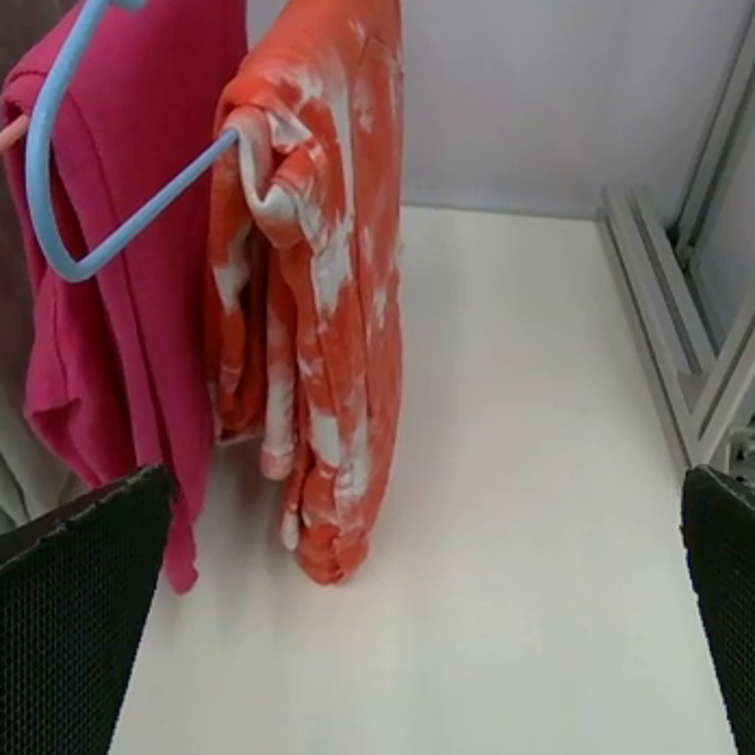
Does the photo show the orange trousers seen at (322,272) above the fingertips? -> Yes.
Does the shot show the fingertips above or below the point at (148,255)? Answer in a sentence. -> In the shot, the fingertips are below the point at (148,255).
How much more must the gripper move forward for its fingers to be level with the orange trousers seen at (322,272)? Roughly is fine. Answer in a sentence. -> The gripper's remaining advance to be level with the orange trousers seen at (322,272) is 152 millimetres.
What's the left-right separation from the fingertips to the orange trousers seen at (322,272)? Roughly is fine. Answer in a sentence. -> Compared with the fingertips, the orange trousers seen at (322,272) sits off to the side by 40 millimetres to the left.
